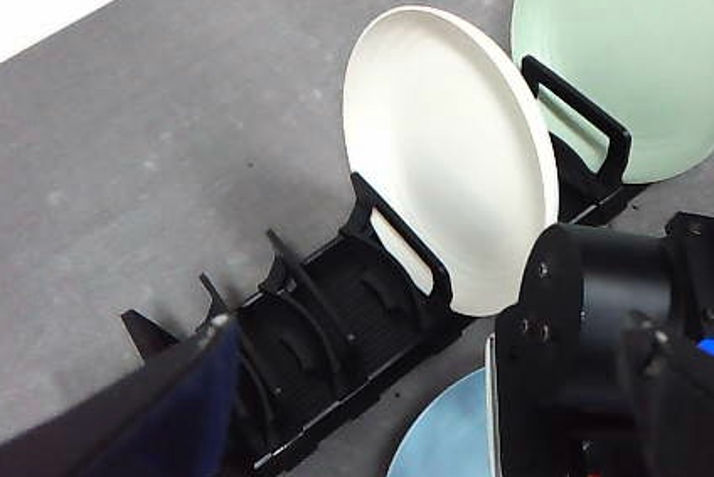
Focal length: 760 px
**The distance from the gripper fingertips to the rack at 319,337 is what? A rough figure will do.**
40 centimeters

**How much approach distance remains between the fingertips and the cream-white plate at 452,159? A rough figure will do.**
36 centimeters

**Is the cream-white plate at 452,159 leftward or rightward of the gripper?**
Right

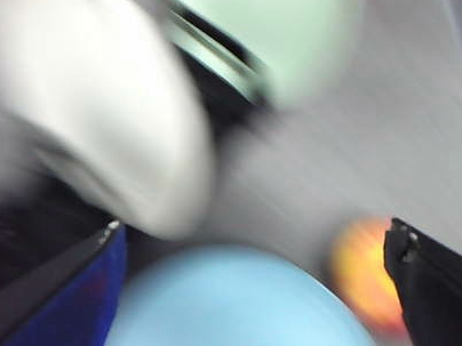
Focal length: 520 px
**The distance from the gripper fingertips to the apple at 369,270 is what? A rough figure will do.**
24 centimeters

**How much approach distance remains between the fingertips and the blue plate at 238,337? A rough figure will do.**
19 centimeters

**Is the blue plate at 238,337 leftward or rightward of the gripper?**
Left

